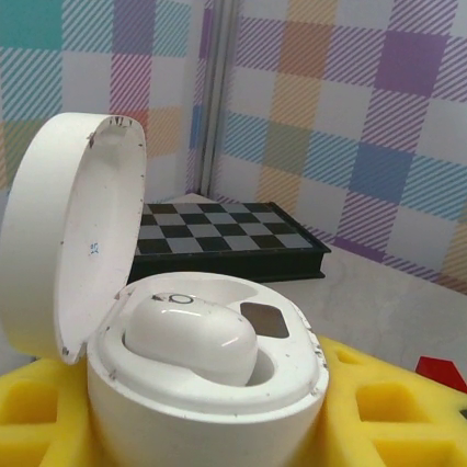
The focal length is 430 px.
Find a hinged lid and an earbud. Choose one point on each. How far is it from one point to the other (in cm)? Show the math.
Hinged lid: at (50, 219), depth ≈ 5.6 cm
Earbud: at (190, 332), depth ≈ 6.1 cm
Gap across the image ≈ 2.4 cm
Depth gap = 6.1 - 5.6 = 0.5 cm
Straight-line distance = √(gap across the image² + depth gap²) = √(2.4² + 0.5²) = 2.5 cm
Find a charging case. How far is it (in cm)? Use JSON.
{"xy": [58, 177], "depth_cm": 5.8}
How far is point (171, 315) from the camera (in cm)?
6.3
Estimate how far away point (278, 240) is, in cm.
59.8
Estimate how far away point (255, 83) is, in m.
0.814
